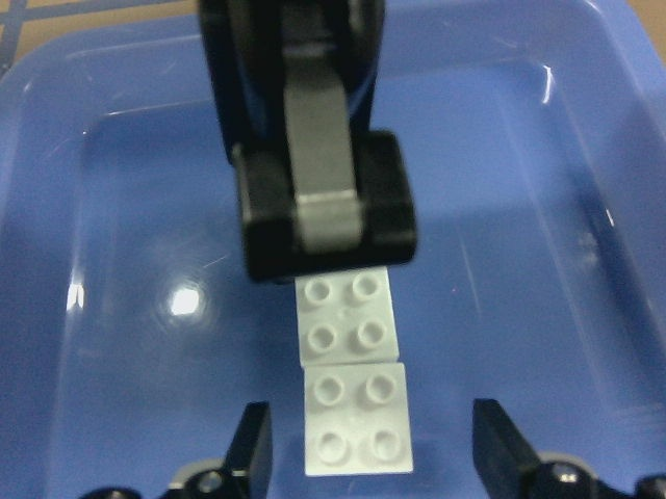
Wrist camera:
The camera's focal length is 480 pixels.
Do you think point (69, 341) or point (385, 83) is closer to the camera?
Point (69, 341).

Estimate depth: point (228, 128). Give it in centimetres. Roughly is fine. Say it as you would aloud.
Eleven centimetres.

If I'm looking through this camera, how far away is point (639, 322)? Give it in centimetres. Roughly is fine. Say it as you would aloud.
Seventeen centimetres.

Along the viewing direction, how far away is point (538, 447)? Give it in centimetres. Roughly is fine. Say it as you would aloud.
Sixteen centimetres.

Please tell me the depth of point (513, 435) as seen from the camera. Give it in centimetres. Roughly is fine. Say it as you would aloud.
Thirteen centimetres.

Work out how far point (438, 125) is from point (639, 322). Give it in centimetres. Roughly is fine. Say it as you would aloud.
Eleven centimetres.

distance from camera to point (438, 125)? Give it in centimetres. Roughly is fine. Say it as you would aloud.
Twenty-one centimetres.

